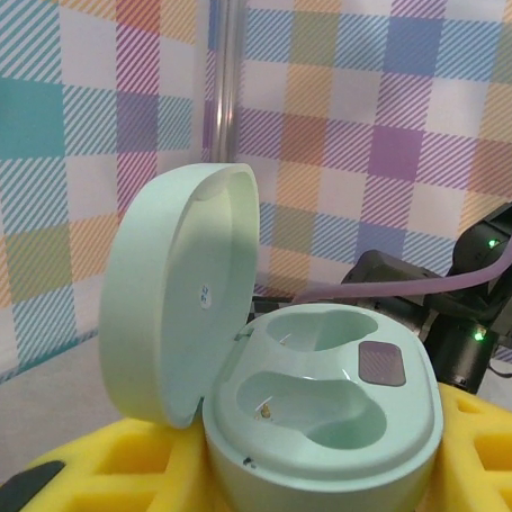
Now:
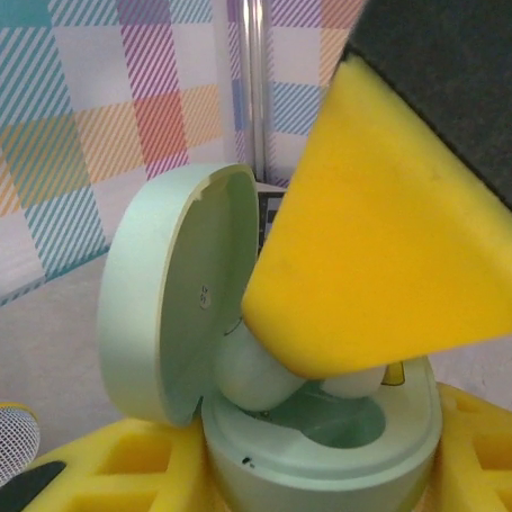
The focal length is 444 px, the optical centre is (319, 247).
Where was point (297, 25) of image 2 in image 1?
[260, 155]
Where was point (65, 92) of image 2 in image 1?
[66, 206]
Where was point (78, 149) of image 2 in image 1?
[67, 252]
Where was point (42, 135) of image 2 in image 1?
[40, 241]
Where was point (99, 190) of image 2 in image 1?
[78, 288]
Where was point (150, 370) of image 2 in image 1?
moved
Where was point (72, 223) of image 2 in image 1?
[51, 317]
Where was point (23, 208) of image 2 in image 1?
[12, 304]
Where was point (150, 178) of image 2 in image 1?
hidden
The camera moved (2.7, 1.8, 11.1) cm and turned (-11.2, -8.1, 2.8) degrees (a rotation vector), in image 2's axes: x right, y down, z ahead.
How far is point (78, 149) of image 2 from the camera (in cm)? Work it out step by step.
Match in image 1: (67, 252)
Lens distortion: small
Corrected for the turn = (67, 252) rotated by (11.2, 8.1, -2.8) degrees = (140, 177)
Shift in x = 140 - 78 = 62 px
Pixels from centre = 140 - 319 = -179 px
Depth = (focal length * move right - pixels from centre * move ahead) / shift = (444 * 2.7 - (-179) * 11.1) / 62 = (1198.8 - (-1986.9)) / 62 = 3185.7 / 62 = 51.4 cm
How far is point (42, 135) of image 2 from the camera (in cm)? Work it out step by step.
Match in image 1: (40, 241)
Lens distortion: small
Corrected for the turn = (40, 241) rotated by (11.2, 8.1, -2.8) degrees = (115, 168)
Shift in x = 115 - 42 = 73 px
Pixels from centre = 115 - 319 = -204 px
Depth = (focal length * move right - pixels from centre * move ahead) / shift = (444 * 2.7 - (-204) * 11.1) / 73 = (1198.8 - (-2264.4)) / 73 = 3463.2 / 73 = 47.4 cm
